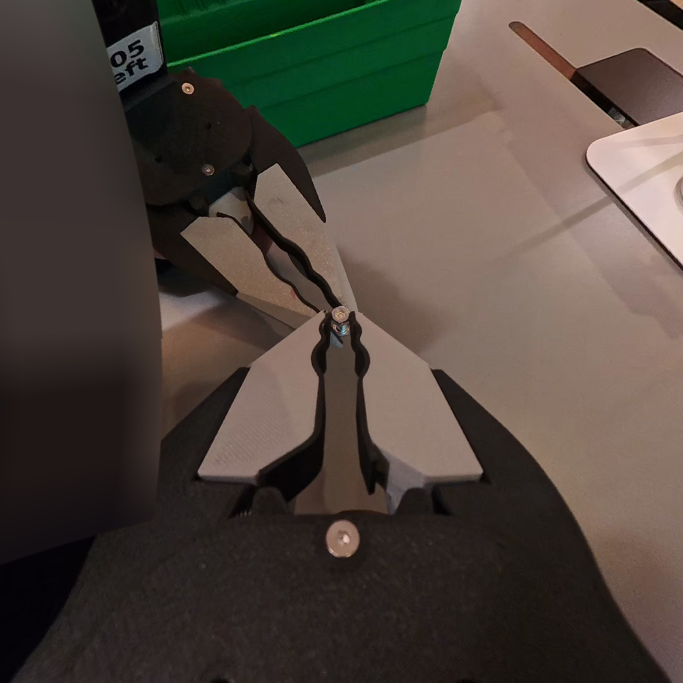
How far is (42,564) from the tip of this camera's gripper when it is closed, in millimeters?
292

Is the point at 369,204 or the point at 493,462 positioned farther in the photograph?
the point at 369,204

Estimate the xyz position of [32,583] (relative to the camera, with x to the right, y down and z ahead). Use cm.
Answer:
(-22.2, 17.4, 20.6)

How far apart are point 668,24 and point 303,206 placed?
59.0cm

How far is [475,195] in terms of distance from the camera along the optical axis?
29.1 centimetres

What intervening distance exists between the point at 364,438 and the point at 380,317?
18.6 centimetres

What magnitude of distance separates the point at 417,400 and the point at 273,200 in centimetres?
13.2

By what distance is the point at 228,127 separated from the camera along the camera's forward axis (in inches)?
5.83

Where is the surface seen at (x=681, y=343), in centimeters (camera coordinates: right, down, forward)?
(27.3, 0.1, 23.0)

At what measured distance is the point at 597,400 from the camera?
219 millimetres

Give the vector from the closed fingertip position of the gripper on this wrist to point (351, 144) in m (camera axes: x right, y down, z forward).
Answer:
(0.011, -0.208, 0.171)

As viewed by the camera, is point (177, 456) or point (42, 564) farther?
point (42, 564)

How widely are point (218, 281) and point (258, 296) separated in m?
0.021

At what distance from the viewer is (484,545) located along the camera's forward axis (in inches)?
1.93

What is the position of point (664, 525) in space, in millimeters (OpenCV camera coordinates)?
(214, 122, 190)

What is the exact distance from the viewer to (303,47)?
23.6 centimetres

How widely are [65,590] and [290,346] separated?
288mm

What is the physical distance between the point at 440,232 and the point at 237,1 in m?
0.368

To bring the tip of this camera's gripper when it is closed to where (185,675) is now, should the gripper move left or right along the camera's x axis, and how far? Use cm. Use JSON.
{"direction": "left", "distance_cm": 2.0}

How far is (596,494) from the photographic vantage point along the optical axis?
198 mm

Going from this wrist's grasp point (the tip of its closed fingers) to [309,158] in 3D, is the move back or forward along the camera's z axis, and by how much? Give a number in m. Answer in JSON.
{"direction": "forward", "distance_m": 0.167}

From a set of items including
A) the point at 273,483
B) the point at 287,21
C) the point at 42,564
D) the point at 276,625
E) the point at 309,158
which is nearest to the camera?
the point at 276,625

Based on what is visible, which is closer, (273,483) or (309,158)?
(273,483)

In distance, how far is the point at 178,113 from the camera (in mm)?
144

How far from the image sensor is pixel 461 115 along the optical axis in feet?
1.085

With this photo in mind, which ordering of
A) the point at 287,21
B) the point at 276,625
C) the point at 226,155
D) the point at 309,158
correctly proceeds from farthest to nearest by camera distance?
1. the point at 287,21
2. the point at 309,158
3. the point at 226,155
4. the point at 276,625

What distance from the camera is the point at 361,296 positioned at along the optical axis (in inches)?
10.21
